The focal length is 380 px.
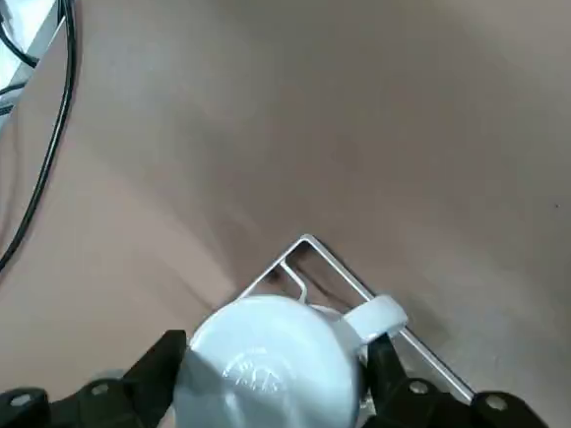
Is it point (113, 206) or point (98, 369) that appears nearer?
point (113, 206)

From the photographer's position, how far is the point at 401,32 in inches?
9.55

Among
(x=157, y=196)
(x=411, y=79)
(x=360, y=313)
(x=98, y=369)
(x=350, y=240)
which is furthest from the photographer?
(x=98, y=369)

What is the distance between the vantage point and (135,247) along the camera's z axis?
301 mm

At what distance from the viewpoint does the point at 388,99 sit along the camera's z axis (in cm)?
25.0

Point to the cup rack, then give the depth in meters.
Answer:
[351,279], 0.269 meters

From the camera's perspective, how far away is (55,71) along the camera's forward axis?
291 millimetres

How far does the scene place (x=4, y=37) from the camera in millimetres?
300

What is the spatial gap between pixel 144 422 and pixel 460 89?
246mm

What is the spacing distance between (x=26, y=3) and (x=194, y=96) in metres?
0.16

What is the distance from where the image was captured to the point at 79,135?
0.29m

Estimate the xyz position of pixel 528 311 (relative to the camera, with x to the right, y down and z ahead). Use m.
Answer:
(0.168, 0.067, 0.256)

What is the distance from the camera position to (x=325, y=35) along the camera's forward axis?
0.824ft

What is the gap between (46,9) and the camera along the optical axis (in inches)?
11.73

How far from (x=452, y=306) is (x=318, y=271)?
9.8cm

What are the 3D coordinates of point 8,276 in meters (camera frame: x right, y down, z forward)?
(-0.234, 0.053, 0.327)

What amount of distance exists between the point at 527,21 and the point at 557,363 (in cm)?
22.9
